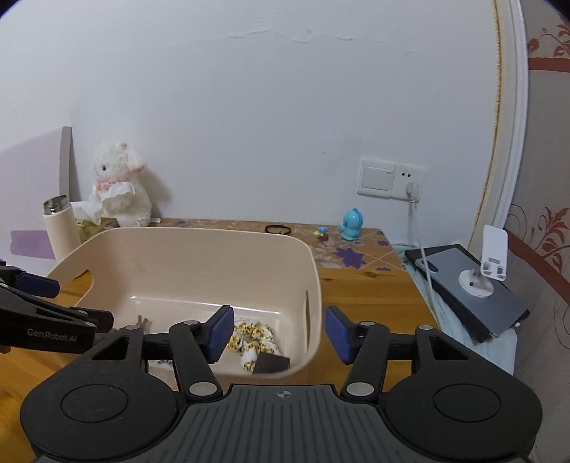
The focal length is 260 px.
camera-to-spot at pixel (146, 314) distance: 33.9 cm
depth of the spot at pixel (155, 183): 60.6 cm
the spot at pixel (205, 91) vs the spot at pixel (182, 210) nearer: the spot at pixel (205, 91)
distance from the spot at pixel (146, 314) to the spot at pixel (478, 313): 59.5 cm
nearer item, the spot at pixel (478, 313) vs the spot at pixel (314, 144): the spot at pixel (478, 313)
